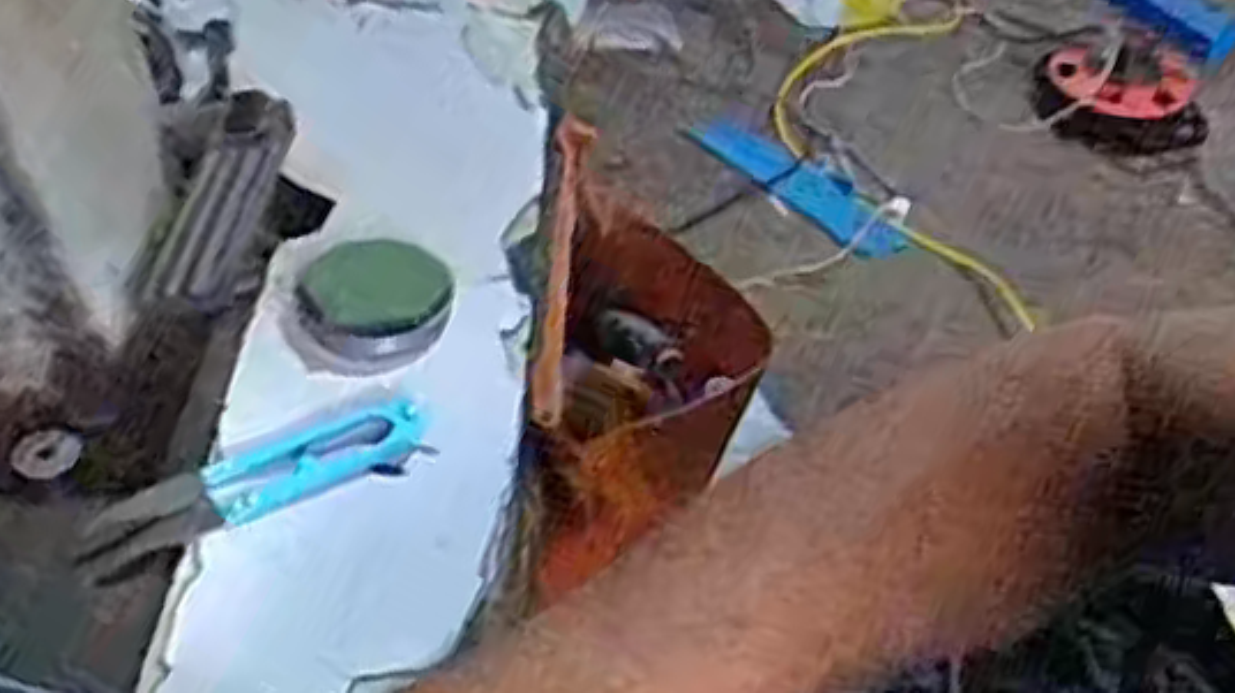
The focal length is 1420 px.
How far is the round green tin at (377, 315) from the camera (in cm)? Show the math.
Endpoints: (280, 314), (451, 312)
Real size ~ 6.0 cm
Size in the image = sqrt((451 - 280)**2 + (314 - 312)**2) = 171 px
Depth = focal length * real size / size in the image = 1420 * 6.0 / 171 = 49.8 cm
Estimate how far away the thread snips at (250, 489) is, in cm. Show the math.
Endpoints: (78, 554), (425, 417)
Real size ~ 11.7 cm
Size in the image = sqrt((425 - 78)**2 + (554 - 417)**2) = 373 px
Depth = focal length * real size / size in the image = 1420 * 11.7 / 373 = 44.5 cm
